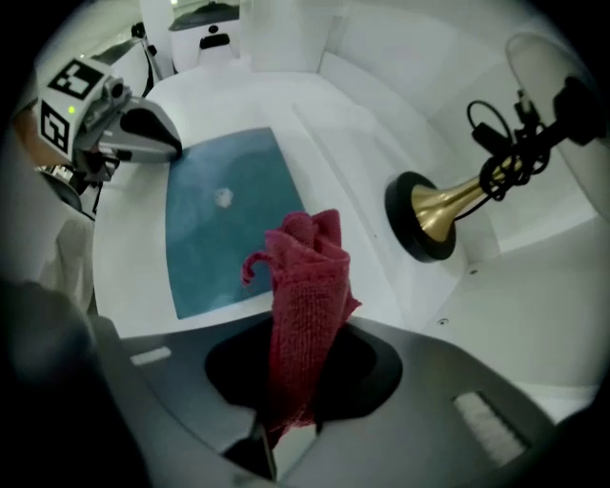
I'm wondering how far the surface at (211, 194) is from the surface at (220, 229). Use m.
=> about 0.044 metres
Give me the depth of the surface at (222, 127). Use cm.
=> about 17.6 centimetres
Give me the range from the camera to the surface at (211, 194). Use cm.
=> about 13.7 centimetres
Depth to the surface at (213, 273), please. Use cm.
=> about 11.9 centimetres
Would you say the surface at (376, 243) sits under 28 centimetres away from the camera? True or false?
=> true
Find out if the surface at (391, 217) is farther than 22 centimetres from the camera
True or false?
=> false
